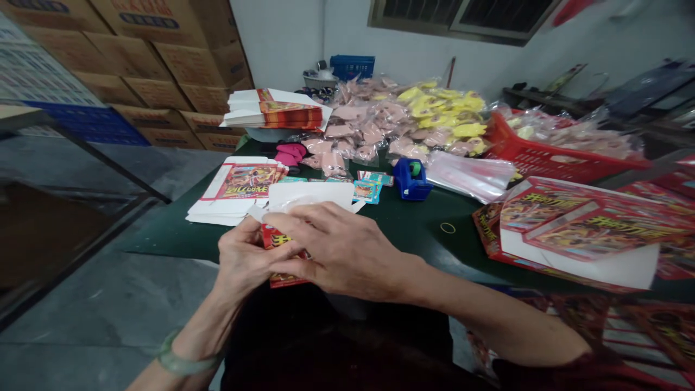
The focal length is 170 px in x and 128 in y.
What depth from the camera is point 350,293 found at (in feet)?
0.415

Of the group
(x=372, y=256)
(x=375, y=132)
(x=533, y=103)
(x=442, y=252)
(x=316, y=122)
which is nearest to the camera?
(x=372, y=256)

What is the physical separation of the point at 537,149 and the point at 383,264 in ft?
2.166

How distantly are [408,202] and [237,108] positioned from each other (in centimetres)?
56.6

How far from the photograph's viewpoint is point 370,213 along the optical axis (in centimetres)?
39.7

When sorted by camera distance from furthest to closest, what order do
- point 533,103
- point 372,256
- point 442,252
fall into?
1. point 533,103
2. point 442,252
3. point 372,256

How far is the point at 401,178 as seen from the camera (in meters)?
0.457

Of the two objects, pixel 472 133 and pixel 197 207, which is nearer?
pixel 197 207

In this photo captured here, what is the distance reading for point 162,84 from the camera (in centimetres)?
109.4

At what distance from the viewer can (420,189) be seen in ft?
1.301

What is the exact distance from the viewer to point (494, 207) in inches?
13.19

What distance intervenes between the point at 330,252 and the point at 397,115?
677 millimetres

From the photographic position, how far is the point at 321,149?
534 mm

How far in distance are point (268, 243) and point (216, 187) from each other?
281 millimetres

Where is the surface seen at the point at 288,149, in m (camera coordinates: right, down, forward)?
(-0.157, -0.179, 0.498)

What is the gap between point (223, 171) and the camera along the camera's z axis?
407 millimetres

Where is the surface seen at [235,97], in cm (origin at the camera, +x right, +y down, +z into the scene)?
(-35.1, -43.2, 56.3)

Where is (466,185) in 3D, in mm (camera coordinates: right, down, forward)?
(339, -40, 469)

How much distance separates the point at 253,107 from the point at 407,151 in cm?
48.5

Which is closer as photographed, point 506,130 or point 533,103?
point 506,130

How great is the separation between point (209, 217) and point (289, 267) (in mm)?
277

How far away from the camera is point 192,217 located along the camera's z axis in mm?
324

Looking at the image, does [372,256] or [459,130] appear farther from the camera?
[459,130]
